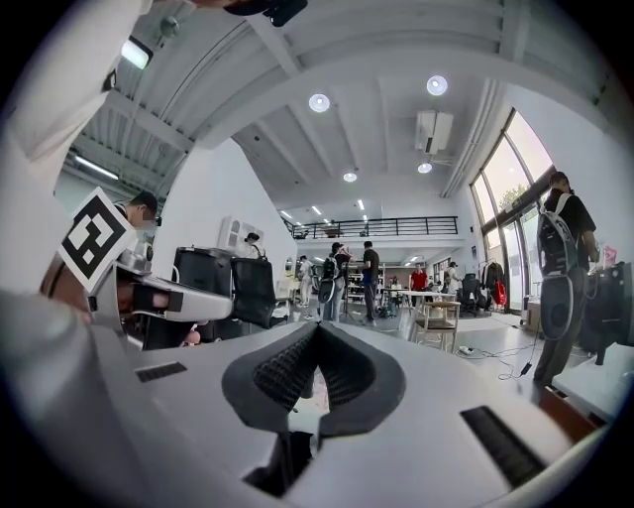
- Can you tell how far the spot at pixel (x=245, y=329) is from the camera? Roughly is fine.
- roughly 6 feet
- Give the depth of the spot at pixel (x=392, y=222) relative to the camera. Roughly is fine.
- roughly 19 feet
- which is deeper the spot at pixel (x=179, y=252) or the spot at pixel (x=192, y=174)
- the spot at pixel (x=192, y=174)
